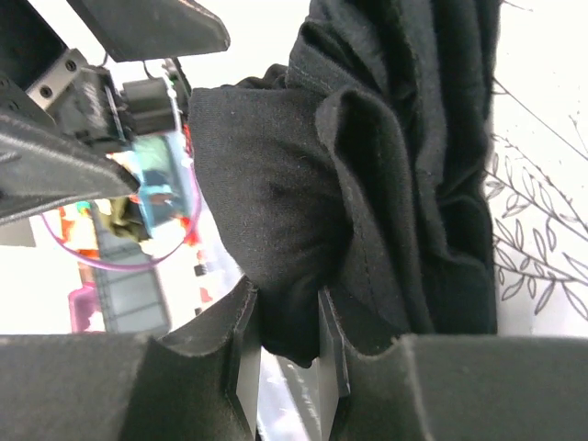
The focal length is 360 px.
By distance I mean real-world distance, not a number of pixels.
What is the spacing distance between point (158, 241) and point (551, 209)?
804 millimetres

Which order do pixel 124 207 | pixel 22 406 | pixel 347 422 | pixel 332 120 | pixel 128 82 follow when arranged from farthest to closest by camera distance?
pixel 124 207 → pixel 128 82 → pixel 332 120 → pixel 347 422 → pixel 22 406

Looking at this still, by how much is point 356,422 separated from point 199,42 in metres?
0.159

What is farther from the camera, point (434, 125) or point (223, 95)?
point (223, 95)

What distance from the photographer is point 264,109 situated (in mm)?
103

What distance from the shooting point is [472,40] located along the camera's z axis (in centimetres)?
7.1

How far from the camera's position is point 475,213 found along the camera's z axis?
8.3 cm

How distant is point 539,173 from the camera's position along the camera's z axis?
7.0 cm

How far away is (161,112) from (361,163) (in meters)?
0.351

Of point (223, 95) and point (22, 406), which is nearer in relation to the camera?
point (22, 406)

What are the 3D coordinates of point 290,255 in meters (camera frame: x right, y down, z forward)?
(-0.001, 0.009, 0.110)

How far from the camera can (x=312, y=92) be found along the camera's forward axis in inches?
4.06

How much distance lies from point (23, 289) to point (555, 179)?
9.426ft

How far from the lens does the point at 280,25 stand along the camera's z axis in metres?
0.151

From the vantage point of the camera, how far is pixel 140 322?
2.501 meters

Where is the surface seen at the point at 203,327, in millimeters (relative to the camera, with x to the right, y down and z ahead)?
(-20, 23, 81)

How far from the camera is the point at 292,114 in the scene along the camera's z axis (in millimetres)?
102

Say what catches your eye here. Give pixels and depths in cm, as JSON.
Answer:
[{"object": "bunched black underwear", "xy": [367, 165], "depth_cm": 9.5}]
